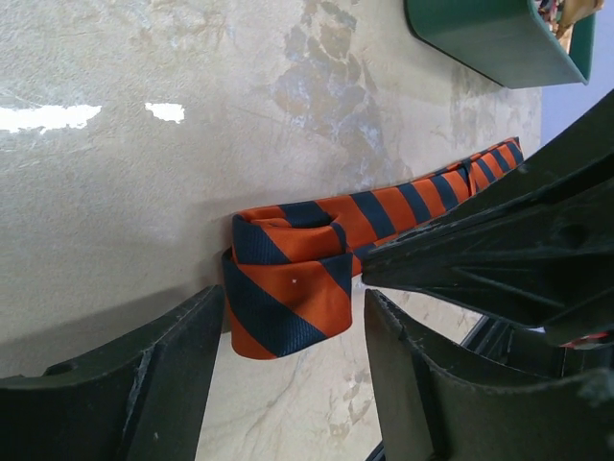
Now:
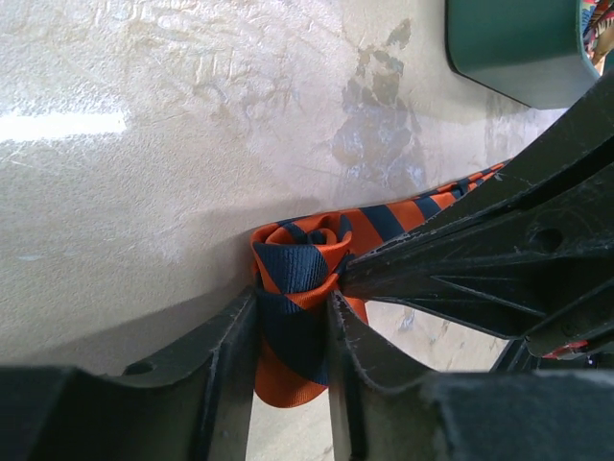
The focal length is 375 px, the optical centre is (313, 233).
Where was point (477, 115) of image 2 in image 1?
[441, 85]
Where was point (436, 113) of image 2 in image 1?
[395, 76]
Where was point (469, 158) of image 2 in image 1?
[432, 128]
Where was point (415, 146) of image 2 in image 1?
[370, 106]
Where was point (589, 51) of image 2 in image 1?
[552, 22]
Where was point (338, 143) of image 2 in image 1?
[280, 90]
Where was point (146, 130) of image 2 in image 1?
[52, 42]
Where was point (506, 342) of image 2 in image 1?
[476, 320]
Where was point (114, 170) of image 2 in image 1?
[13, 78]
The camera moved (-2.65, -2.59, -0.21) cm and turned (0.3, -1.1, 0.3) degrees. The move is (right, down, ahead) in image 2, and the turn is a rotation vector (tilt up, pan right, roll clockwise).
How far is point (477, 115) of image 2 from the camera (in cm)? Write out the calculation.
In image 1: (441, 85)
Lens distortion: small
With the camera's turn undone = (441, 85) rotated by (-0.3, 1.1, -0.3) degrees = (448, 86)
Shift in x = 448 − 477 = -29 px
Pixels from centre = 448 − 313 = 135 px
Depth = (focal length × move right − pixels from centre × move ahead) ÷ shift = (375 × (-2.65) − 135 × (-0.21)) ÷ (-29) = (-993.75 − (-28.35)) ÷ (-29) = -965.4 ÷ (-29) = 33.3 cm
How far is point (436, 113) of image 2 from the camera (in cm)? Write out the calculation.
In image 1: (395, 76)
Lens distortion: small
With the camera's turn undone = (395, 76) rotated by (-0.3, 1.1, -0.3) degrees = (402, 77)
Shift in y = 77 − 113 = -36 px
Pixels from centre = 77 − 233 = -156 px
Depth = (focal length × move down − pixels from centre × move ahead) ÷ shift = (375 × (-2.59) − (-156) × (-0.21)) ÷ (-36) = (-971.25 − 32.76) ÷ (-36) = -1004.01 ÷ (-36) = 27.9 cm
